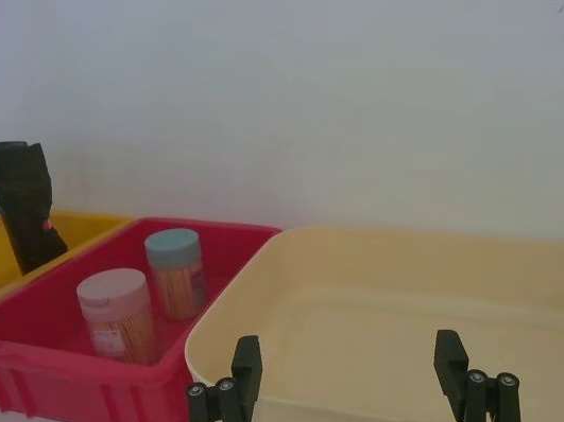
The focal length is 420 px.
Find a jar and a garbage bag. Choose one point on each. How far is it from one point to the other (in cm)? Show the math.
Jar: pixel (173, 249), depth ≈ 38.3 cm
Garbage bag: pixel (20, 185), depth ≈ 41.2 cm
Offset across the image ≈ 17.6 cm
Depth offset = 41.2 − 38.3 = 2.9 cm
Distance = √(offset across the image² + depth offset²) = √(17.6² + 2.9²) = 17.8 cm
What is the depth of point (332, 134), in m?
0.424
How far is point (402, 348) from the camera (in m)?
0.385
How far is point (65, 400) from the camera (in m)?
0.290
